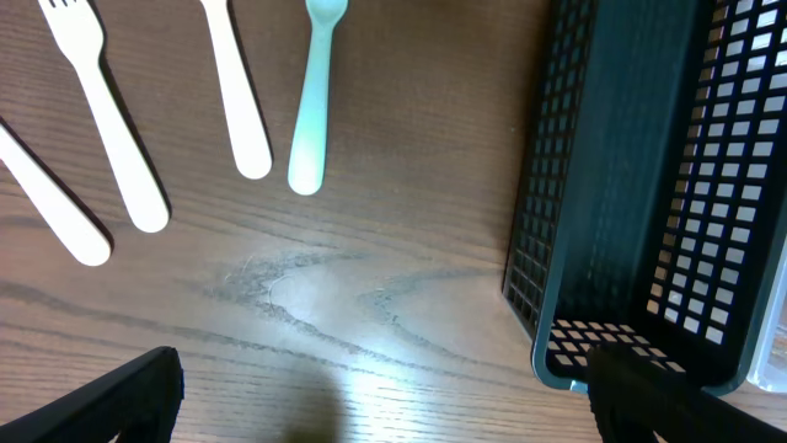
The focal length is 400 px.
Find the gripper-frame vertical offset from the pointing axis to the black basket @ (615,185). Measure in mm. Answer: 30 mm down
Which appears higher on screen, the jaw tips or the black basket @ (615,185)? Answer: the black basket @ (615,185)
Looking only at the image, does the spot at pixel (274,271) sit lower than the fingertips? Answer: no
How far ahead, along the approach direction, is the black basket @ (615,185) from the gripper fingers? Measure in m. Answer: 0.198 m
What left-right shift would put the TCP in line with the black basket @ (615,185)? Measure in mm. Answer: 157 mm to the right
